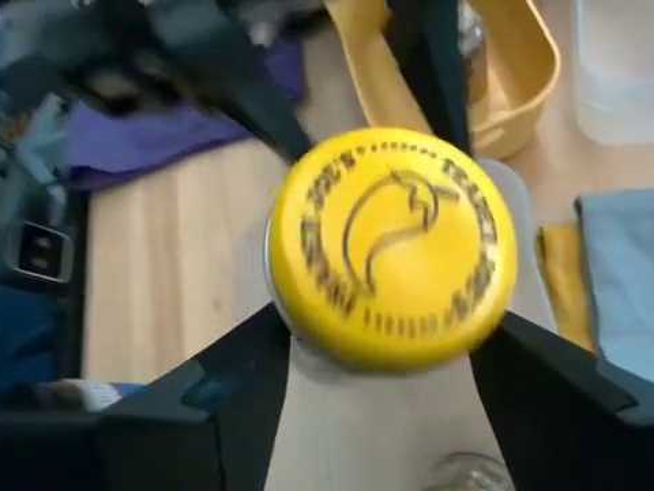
Tell me the distance between the camera and the yellow-lidded spice jar at 390,253.
A: 3 inches
B: 6 inches
Answer:
A
Distance between the yellow-lidded spice jar at 390,253 and the wooden table at 164,259 please
A: 12 inches
B: 41 inches
C: 22 inches
Answer:
A
Not the pixel distance, the real one: how far is the spot at 119,368 from the yellow tray at 519,82?
A: 27 inches
B: 13 inches
Answer:
B
distance from camera to the wooden table at 164,259?
A: 9 inches
B: 14 inches
Answer:
B
Which is farther away in this picture, the yellow tray at 519,82 or the spot at 353,135?
A: the spot at 353,135
B: the yellow tray at 519,82
Answer:
B
